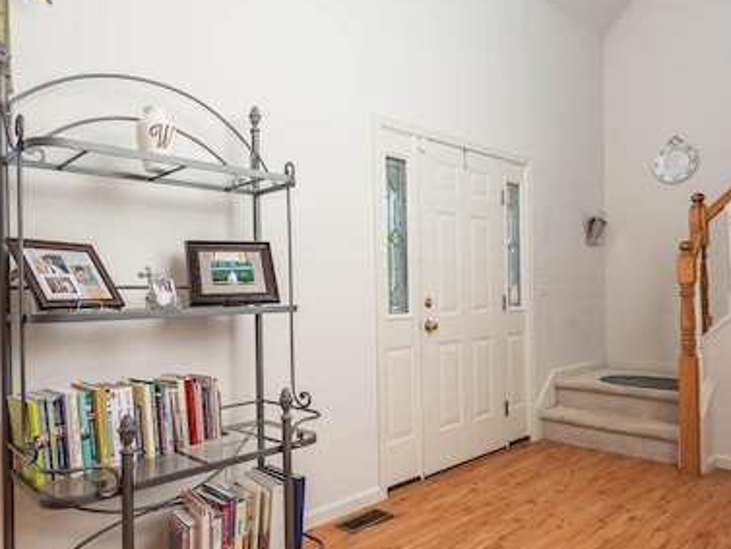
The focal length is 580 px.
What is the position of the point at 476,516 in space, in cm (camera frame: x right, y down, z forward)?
(58, 128, 300)

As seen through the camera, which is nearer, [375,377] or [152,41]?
[152,41]

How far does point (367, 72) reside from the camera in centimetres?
327

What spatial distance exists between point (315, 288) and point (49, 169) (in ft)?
4.37

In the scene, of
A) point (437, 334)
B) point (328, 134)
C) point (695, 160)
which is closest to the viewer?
point (328, 134)

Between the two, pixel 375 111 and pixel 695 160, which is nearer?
pixel 375 111

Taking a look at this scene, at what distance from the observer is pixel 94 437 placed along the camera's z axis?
5.86ft

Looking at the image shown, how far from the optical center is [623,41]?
538cm

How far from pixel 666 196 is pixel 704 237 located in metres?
1.55

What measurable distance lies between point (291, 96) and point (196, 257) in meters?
1.09

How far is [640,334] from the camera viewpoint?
519 cm

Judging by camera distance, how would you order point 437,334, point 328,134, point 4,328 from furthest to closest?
point 437,334
point 328,134
point 4,328

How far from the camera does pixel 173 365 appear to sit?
2.36m

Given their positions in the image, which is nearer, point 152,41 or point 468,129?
point 152,41

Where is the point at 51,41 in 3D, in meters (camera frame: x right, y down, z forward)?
(-1.13, -0.84, 2.06)

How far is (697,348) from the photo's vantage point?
12.1 feet

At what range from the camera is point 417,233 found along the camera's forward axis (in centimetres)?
359

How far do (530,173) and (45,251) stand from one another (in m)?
3.61

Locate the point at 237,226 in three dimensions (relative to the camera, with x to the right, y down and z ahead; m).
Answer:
(-0.58, -0.22, 2.60)

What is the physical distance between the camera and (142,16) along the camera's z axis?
2313mm

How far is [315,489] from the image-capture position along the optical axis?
9.46 feet

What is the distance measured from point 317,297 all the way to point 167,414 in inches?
44.6

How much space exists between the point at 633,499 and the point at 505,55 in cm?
312
